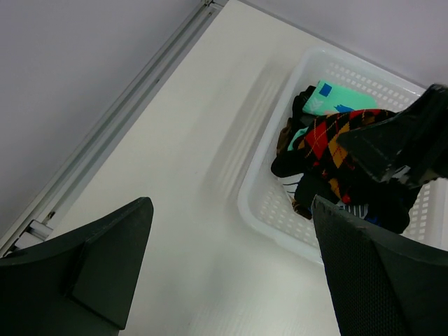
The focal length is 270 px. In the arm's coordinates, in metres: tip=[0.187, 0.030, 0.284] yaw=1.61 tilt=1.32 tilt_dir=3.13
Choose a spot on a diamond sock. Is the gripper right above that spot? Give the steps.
Diamond sock: at (328, 140)
Spot straight below the gripper: (197, 262)
Gap right in the picture ≈ 0.159 m
Gap up in the picture ≈ 0.142 m
Picture right, in the arm's axes = (cos(yaw), sin(yaw)) = (cos(1.61), sin(1.61)) = (-0.039, 0.999)
Picture up, in the arm's axes = (-sin(yaw), cos(yaw)) = (-0.999, -0.039)
Move = gap right · picture right + gap up · picture up = 0.159 · (-0.039, 0.999) + 0.142 · (-0.999, -0.039) = (-0.148, 0.153) m
New position = tip + move = (0.187, 0.030) + (-0.148, 0.153) = (0.039, 0.183) m
Distance to move = √((-0.148)² + 0.153²) = 0.213 m
Lined up (within 0.02 m)? 0.213 ≥ 0.02, so no
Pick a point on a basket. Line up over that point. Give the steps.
Basket: at (280, 213)
Spot straight below the gripper: (197, 262)
Gap right in the picture ≈ 0.128 m
Gap up in the picture ≈ 0.076 m
Picture right, in the arm's axes = (cos(yaw), sin(yaw)) = (cos(1.61), sin(1.61)) = (-0.039, 0.999)
Picture up, in the arm's axes = (-sin(yaw), cos(yaw)) = (-0.999, -0.039)
Move = gap right · picture right + gap up · picture up = 0.128 · (-0.039, 0.999) + 0.076 · (-0.999, -0.039) = (-0.081, 0.125) m
New position = tip + move = (0.187, 0.030) + (-0.081, 0.125) = (0.106, 0.155) m
Distance to move = √((-0.081)² + 0.125²) = 0.149 m
Lined up before the move (within 0.02 m)? 0.149 ≥ 0.02, so no
